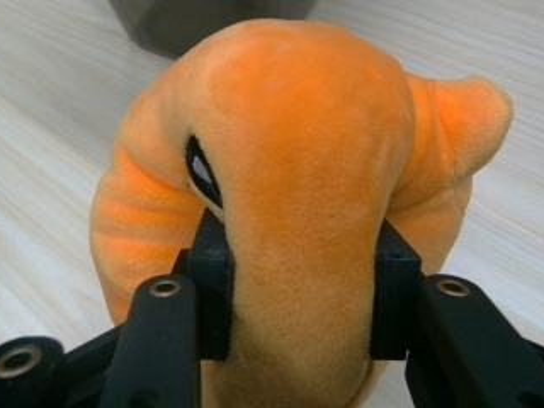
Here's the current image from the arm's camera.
Input: Guess how far the surface at column 62, row 155 is from the lens. I need it in mm.
Output: Roughly 239 mm.
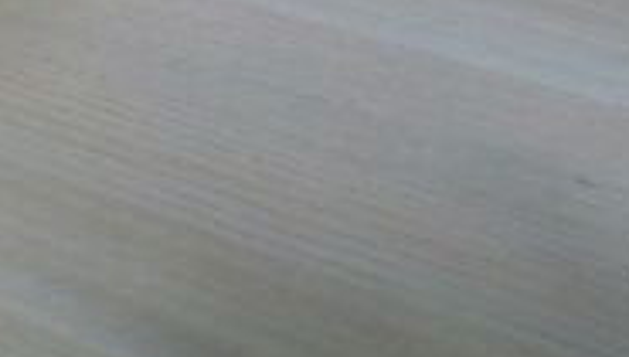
Input: Guess how far the surface at column 555, row 222 is from the lens. I need it in mm.
Output: Roughly 148 mm.
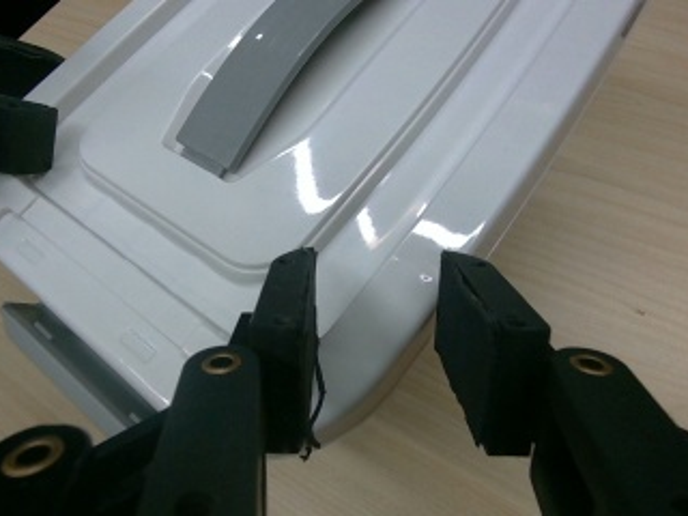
Input: Guess how far the surface at column 403, row 486 is from the lens. I need it in mm.
Output: Roughly 212 mm.
